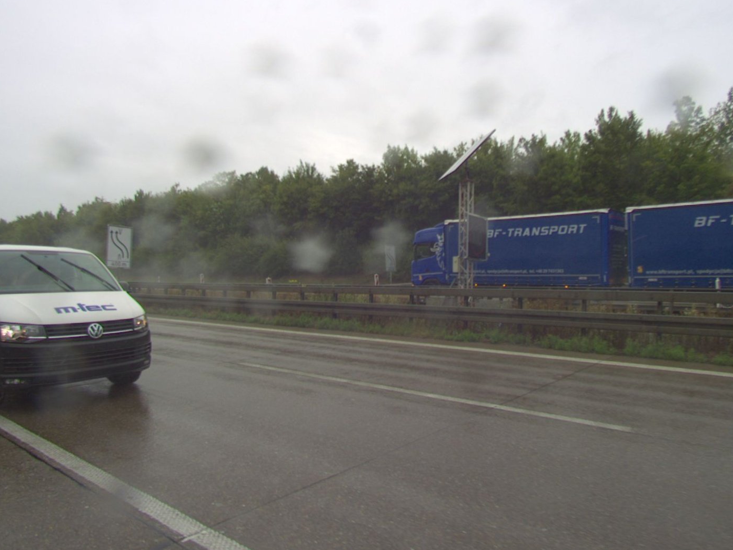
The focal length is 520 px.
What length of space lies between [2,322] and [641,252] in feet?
69.1

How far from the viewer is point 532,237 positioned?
77.7ft

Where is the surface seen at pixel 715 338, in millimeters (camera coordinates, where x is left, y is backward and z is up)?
(-6302, -9565, -1119)

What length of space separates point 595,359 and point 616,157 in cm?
3184

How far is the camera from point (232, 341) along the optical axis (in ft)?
38.4

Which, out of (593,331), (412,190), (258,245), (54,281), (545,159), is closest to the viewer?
(54,281)

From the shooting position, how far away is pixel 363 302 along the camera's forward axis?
575 inches

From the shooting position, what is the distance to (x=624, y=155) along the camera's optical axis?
36835 mm

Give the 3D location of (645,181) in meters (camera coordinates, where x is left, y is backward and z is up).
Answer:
(-18.65, -35.20, 6.10)

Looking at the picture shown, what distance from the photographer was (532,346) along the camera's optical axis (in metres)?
10.4

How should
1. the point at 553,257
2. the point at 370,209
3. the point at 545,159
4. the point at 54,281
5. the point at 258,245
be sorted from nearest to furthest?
the point at 54,281 < the point at 553,257 < the point at 545,159 < the point at 370,209 < the point at 258,245

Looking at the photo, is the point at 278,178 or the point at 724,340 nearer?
the point at 724,340

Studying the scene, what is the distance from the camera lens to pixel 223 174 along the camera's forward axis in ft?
219

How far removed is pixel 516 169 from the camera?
3772cm

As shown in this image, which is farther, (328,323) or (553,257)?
(553,257)

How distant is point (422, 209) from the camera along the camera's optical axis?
4370 centimetres

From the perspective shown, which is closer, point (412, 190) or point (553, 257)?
point (553, 257)

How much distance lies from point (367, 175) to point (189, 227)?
94.2 feet

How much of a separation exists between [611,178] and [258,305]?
28399 mm

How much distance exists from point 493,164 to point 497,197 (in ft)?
8.40

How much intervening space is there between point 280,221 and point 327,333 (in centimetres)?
4434

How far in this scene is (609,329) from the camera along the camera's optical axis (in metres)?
10.4

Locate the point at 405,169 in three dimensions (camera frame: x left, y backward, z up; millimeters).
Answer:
(-3393, -44832, 8750)
